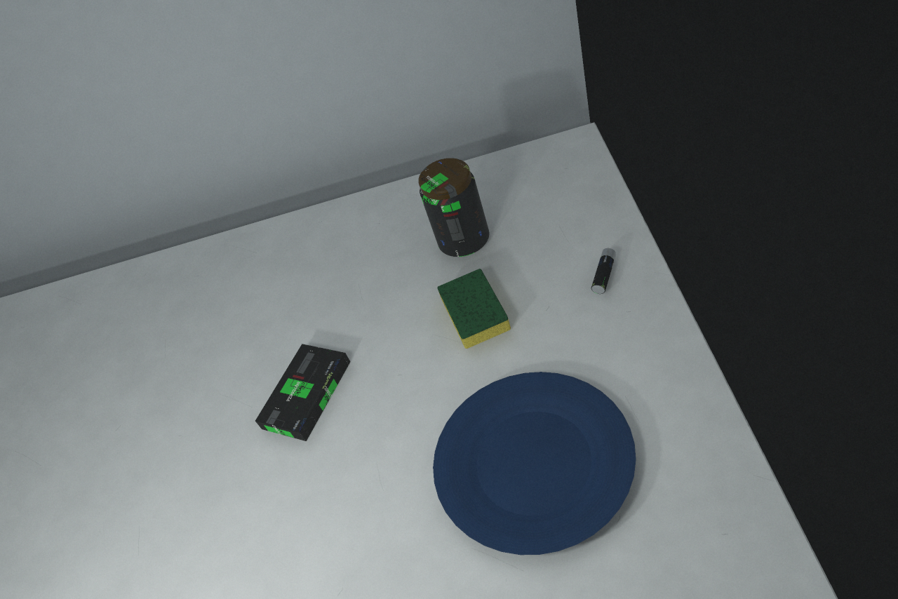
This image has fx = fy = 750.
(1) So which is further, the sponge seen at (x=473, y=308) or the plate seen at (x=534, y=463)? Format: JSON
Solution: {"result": "sponge"}
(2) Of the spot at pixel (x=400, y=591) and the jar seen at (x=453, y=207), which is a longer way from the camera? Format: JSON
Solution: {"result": "jar seen at (x=453, y=207)"}
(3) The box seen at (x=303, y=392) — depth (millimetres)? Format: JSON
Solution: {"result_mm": 946}
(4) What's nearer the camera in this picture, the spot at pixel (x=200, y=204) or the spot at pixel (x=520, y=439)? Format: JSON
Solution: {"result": "spot at pixel (x=520, y=439)"}
